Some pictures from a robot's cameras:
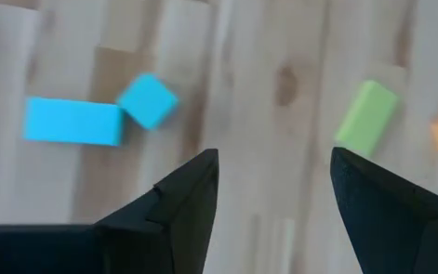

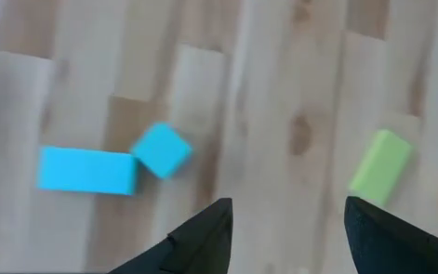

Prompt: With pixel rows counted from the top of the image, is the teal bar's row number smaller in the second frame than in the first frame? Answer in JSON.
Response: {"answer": "no"}

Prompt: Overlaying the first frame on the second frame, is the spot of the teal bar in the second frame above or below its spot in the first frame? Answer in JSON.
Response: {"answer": "below"}

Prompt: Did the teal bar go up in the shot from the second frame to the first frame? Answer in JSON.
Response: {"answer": "yes"}

